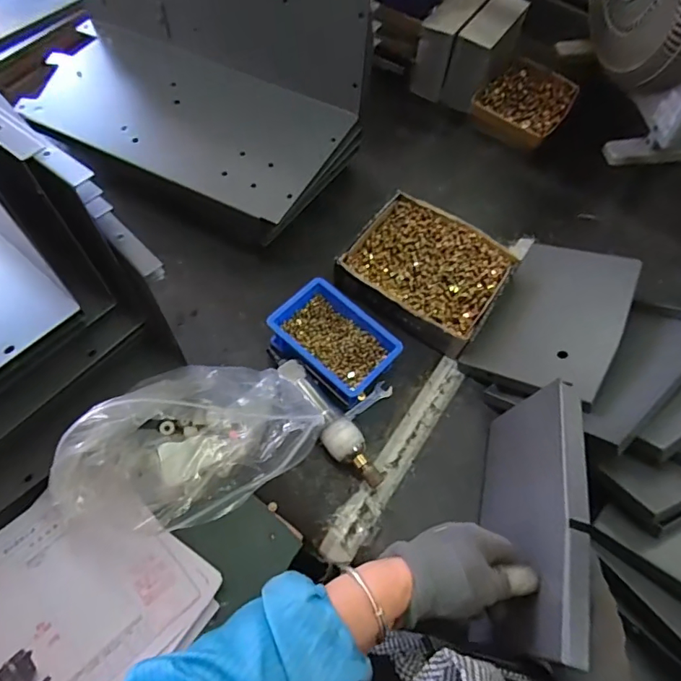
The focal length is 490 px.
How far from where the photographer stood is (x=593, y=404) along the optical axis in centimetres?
56.0

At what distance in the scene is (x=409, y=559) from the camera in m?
0.385

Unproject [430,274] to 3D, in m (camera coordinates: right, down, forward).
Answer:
(0.130, -0.095, 0.713)

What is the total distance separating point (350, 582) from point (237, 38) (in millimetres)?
815

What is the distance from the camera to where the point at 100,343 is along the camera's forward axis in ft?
1.605

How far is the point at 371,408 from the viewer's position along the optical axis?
621 millimetres

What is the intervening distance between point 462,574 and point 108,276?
42.3 centimetres

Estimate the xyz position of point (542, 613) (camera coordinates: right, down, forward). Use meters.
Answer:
(0.164, 0.221, 0.389)

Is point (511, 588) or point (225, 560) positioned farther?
point (225, 560)

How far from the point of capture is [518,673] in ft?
1.341

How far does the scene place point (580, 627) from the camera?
1.200 ft

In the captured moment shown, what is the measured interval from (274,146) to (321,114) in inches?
4.19

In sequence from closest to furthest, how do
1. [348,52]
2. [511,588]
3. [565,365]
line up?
[511,588], [565,365], [348,52]

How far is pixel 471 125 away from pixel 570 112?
0.605 feet

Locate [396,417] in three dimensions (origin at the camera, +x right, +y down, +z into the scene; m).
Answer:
(0.071, 0.098, 0.620)

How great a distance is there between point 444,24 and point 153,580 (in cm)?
96.9

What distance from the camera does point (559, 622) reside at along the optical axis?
0.371 m

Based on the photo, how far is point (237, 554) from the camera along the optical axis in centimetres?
50.8

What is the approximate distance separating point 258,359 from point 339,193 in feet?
1.097

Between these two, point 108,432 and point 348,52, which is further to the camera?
point 348,52

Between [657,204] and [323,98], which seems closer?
[323,98]

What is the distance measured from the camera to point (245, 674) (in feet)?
0.961

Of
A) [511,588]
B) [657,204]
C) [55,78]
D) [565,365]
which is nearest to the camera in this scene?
[511,588]
